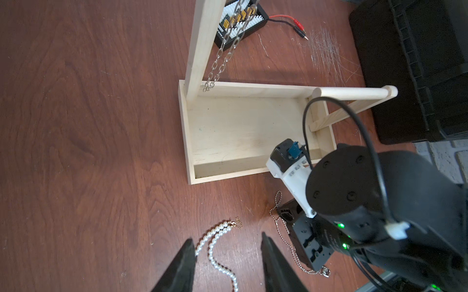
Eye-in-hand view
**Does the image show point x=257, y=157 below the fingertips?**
No

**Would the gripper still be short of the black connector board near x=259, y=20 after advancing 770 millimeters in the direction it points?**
No

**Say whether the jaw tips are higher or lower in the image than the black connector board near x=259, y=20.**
Lower

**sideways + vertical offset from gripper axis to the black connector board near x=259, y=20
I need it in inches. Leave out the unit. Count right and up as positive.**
[2.5, 6.4]

